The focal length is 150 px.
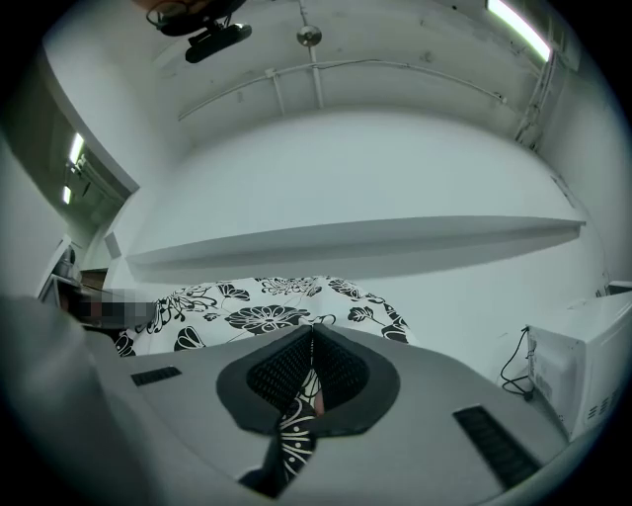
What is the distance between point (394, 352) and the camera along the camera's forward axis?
64mm

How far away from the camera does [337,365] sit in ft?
0.246

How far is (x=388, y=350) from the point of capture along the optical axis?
6.7 centimetres

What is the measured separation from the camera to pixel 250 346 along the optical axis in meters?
0.070

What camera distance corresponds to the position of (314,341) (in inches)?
3.80

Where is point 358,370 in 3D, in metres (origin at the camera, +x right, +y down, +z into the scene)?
(0.020, 0.057, 0.059)

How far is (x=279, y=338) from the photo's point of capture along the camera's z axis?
0.083 meters

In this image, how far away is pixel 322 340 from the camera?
9.0cm

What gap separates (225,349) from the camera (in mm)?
63

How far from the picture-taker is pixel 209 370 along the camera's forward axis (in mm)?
45

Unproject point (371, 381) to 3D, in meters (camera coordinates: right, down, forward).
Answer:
(0.021, 0.050, 0.044)

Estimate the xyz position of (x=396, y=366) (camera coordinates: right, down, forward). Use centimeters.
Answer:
(3.6, 5.1, 5.2)
